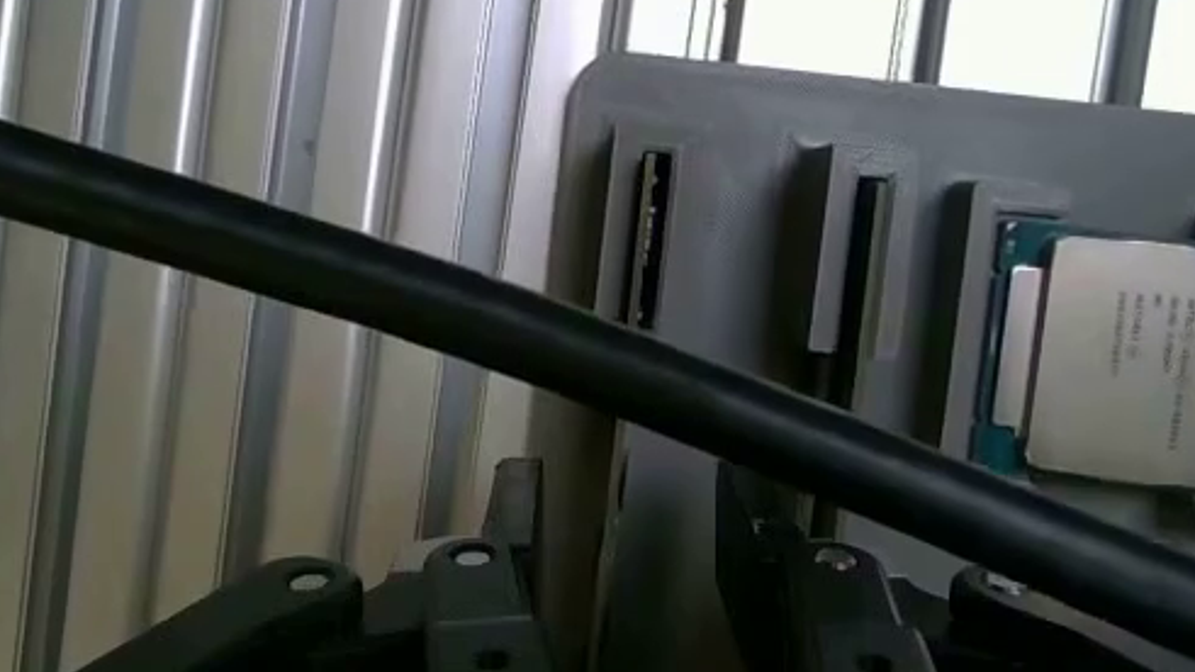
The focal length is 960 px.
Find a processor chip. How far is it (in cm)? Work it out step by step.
Location: (1152, 327)
Opposite edges: (1129, 480), (1163, 244)
Size in the image = sqrt((1163 - 1129)^2 + (480 - 244)^2) = 238 px
True size: about 4.2 cm
Distance from the camera = focal length * true size / size in the image = 960 * 4.2 / 238 = 16.9 cm
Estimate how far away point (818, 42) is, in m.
0.188
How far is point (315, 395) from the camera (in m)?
0.196
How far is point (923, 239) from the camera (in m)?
0.180
